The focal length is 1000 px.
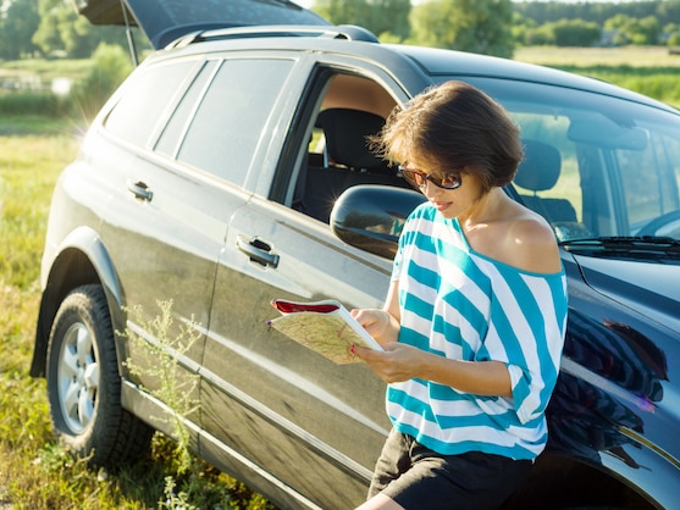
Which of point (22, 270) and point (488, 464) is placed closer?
point (488, 464)

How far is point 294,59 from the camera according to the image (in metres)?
3.57

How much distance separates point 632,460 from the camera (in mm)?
2084

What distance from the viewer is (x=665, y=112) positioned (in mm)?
3531

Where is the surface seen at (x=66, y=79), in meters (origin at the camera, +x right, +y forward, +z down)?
(-20.15, 73.37, -12.91)

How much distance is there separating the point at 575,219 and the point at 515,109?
427 millimetres

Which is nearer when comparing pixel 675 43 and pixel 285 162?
pixel 285 162

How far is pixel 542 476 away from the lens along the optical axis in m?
2.35

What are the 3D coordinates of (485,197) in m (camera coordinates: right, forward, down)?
(0.31, 2.16, -0.13)

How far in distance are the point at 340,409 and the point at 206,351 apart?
795 mm

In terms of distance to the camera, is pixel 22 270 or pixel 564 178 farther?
pixel 22 270

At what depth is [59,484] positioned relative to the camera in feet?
13.3

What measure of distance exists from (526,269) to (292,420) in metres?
1.19

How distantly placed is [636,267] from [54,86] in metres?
69.1

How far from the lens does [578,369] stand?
2238 millimetres

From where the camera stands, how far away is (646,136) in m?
3.31

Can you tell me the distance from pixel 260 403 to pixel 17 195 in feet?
35.3

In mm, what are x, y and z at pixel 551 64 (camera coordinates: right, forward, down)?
(13279, 62810, -12013)

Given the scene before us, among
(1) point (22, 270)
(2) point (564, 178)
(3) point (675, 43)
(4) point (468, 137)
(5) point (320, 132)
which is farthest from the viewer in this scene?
(3) point (675, 43)

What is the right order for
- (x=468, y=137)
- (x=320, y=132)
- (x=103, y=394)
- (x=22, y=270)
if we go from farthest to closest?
(x=22, y=270) → (x=320, y=132) → (x=103, y=394) → (x=468, y=137)

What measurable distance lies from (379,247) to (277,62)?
1.26m

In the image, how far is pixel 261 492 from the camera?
10.6 ft

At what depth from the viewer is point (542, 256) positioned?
2.06 metres
